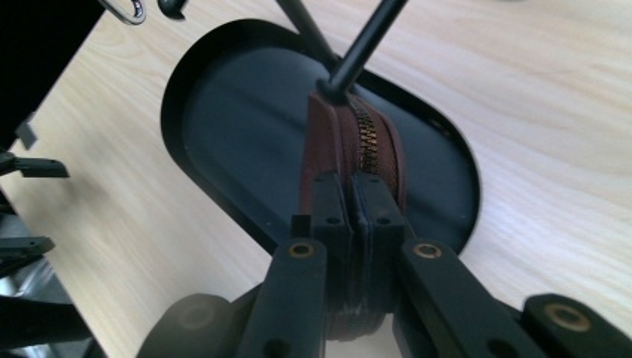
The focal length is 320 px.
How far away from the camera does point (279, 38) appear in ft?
0.989

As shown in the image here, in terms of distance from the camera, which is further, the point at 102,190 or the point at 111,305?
the point at 102,190

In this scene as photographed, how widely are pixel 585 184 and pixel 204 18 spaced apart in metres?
0.373

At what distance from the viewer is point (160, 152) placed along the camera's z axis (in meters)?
0.333

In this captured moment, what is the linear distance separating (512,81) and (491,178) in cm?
7.2

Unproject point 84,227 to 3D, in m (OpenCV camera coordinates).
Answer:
(-0.251, 0.052, 0.350)

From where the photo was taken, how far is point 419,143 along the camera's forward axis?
0.238 metres

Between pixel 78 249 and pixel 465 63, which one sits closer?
pixel 465 63

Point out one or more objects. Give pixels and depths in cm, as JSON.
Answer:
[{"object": "brown pouch", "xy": [358, 149], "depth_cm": 13.6}]

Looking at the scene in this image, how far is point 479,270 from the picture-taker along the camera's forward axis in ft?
0.693

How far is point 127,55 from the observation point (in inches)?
15.19

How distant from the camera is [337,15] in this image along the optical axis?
291 millimetres

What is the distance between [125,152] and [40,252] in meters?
0.121

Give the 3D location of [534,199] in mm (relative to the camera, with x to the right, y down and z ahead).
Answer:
(143, 13, 209)

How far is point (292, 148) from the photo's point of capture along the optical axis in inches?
10.93

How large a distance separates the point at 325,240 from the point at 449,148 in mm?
181

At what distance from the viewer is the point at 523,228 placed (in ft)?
0.680

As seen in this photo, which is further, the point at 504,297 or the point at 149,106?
the point at 149,106
